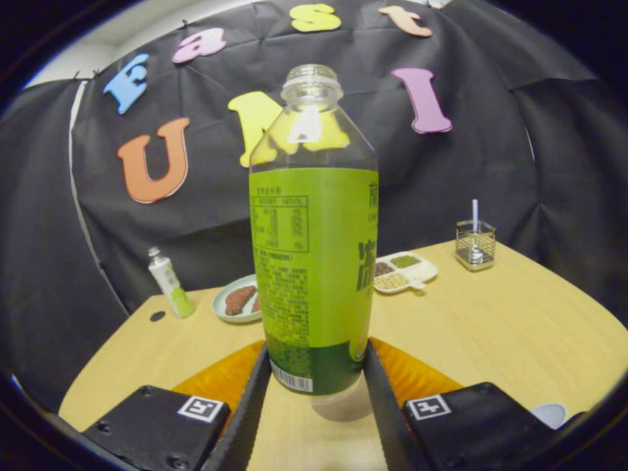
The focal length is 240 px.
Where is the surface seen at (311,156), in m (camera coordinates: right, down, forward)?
(-0.001, -0.034, 0.085)

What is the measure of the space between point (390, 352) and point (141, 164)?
0.897 meters

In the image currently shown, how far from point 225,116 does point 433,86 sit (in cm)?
69.8

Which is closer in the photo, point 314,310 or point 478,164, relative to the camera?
point 314,310

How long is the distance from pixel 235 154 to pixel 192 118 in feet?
0.773

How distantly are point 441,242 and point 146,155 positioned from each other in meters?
1.057

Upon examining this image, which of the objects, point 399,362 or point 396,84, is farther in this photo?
point 396,84

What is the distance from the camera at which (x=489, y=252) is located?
1.383ft

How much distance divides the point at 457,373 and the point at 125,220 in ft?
3.289

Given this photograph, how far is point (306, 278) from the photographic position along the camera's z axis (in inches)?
3.59

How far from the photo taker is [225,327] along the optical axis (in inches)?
17.08

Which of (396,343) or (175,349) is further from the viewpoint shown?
(175,349)

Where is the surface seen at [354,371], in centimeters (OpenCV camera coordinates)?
(2.2, 8.4, 10.8)

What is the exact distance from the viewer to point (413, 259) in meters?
0.523

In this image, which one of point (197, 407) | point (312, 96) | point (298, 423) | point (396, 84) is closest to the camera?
point (197, 407)

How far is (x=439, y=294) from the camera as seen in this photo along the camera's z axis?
1.303 feet

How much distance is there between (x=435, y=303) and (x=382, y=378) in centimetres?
34.9

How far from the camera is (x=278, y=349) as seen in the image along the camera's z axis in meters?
0.104

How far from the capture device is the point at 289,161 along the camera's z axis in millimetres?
86

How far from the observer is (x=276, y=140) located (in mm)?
91

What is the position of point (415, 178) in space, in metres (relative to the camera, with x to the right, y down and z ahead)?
(0.307, -0.205, 0.660)

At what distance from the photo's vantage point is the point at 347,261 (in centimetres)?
9.3

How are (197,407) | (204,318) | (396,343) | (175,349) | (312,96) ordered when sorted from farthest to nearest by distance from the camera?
1. (204,318)
2. (175,349)
3. (396,343)
4. (312,96)
5. (197,407)
